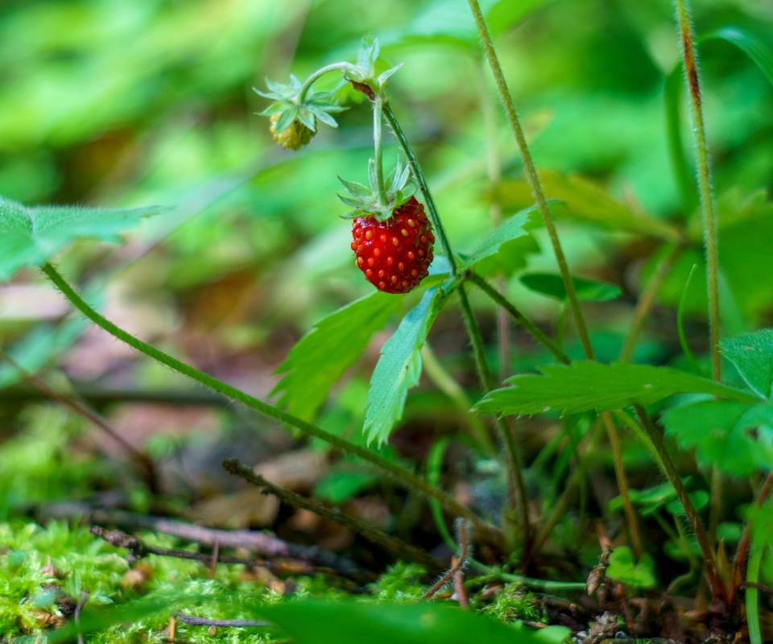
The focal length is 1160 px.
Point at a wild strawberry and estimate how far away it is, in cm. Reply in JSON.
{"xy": [389, 232], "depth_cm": 16.6}
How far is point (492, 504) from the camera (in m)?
0.223
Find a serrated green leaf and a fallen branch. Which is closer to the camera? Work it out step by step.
Serrated green leaf: pixel (596, 387), depth ≈ 15.5 cm
Fallen branch: pixel (228, 541), depth ≈ 20.5 cm
Comparison: 15.5 < 20.5
Closer to the camera: serrated green leaf
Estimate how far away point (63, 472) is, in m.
0.250
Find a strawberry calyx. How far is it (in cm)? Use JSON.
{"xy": [298, 110], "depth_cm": 17.0}
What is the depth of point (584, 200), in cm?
21.9
